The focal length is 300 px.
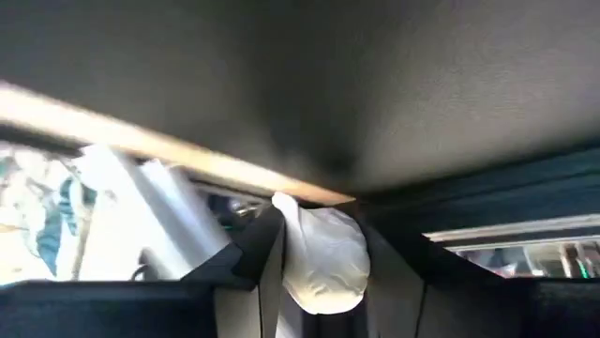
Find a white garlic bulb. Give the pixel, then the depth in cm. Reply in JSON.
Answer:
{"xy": [323, 258], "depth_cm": 9.3}

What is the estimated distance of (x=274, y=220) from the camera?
3.51 inches

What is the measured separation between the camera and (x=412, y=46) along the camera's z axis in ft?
0.209

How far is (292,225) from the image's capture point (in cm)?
9.7

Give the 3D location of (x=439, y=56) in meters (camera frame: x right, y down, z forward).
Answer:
(0.031, -0.024, 0.067)

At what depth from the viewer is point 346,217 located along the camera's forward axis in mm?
103

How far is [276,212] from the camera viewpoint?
0.096m

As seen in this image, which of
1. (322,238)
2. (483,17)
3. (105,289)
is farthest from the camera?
(322,238)

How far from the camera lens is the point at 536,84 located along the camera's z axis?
0.244ft

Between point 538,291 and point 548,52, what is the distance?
0.055 metres

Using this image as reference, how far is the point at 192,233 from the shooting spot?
0.099 meters

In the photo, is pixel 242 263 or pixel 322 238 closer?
pixel 242 263

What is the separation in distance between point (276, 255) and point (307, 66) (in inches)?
1.85

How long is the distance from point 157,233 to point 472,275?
84 mm

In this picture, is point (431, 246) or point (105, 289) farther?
point (431, 246)

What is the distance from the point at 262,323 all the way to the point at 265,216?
3.3cm

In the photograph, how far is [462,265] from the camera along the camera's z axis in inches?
2.50

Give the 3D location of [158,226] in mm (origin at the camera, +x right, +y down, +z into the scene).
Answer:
(-43, 18, 93)
